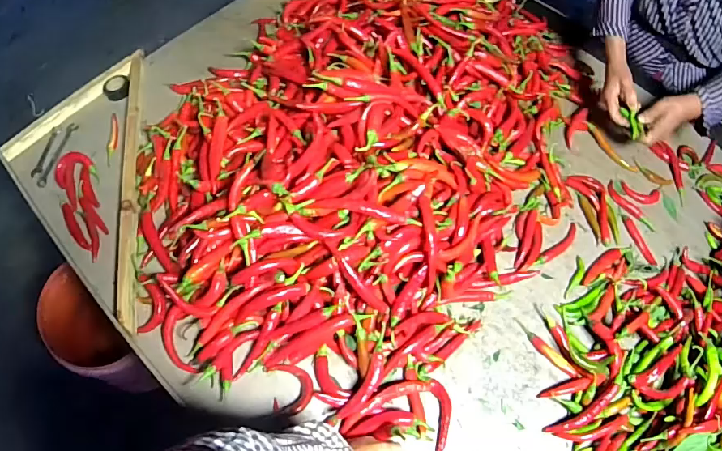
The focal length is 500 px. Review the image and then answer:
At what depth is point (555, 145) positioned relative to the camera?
2.948 ft

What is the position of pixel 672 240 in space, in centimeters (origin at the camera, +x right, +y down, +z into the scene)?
(63.1, 4.2, 85.1)

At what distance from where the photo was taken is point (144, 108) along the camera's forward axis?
0.914 meters

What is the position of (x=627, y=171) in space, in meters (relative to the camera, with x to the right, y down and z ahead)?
(0.561, -0.096, 0.922)

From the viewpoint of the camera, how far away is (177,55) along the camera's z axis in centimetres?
101.9

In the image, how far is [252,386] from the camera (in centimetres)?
67.3

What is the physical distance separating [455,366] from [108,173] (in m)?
0.692

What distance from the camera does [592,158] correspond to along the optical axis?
92.1 cm

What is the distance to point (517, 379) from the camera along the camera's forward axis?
2.335 feet

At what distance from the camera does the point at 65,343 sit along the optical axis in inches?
41.57

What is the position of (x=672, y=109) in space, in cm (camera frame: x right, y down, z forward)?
(60.1, -19.1, 78.4)

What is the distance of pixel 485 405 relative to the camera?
690mm

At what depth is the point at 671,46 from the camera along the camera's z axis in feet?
2.769
